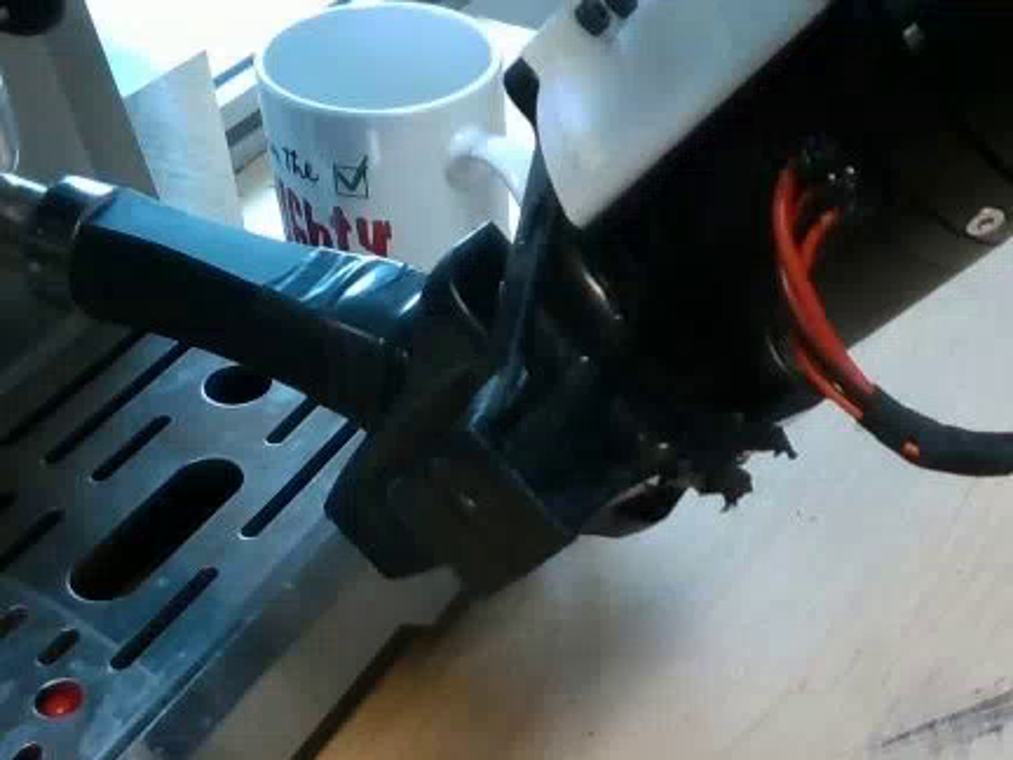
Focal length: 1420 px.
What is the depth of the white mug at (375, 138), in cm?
46.9
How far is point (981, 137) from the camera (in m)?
0.208
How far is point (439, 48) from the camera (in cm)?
50.2
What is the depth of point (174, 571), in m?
0.353
